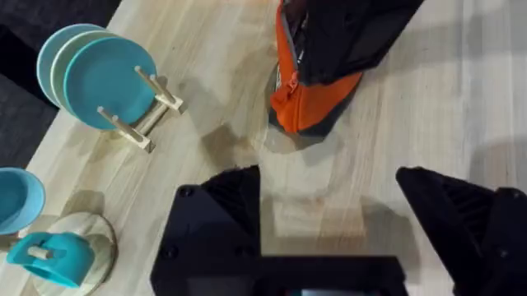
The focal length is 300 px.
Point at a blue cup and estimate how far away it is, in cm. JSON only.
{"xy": [64, 266], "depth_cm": 27.2}
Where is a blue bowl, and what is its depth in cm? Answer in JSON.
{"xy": [22, 193], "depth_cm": 28.2}
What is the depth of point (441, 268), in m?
0.299
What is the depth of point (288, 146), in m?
0.373
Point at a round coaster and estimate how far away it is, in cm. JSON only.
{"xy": [86, 224], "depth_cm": 36.1}
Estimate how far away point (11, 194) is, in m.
0.274
